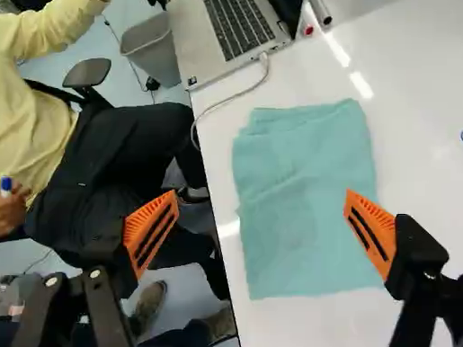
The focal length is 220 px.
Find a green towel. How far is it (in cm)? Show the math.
Position in the image: (303, 203)
Edges: (297, 107), (316, 295)
Size in pixels = √((316 − 297)² + (295 − 107)²) = 189 px
Physical size ≈ 23.9 cm
Distance = focal length × physical size / size in pixels = 220 × 23.9 / 189 = 27.8 cm
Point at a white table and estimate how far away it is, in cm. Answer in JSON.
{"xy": [439, 51], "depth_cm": 31.1}
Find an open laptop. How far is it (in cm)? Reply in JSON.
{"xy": [230, 18], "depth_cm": 45.2}
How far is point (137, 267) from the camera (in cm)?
12.5
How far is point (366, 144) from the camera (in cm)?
26.5
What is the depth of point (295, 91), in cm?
35.4
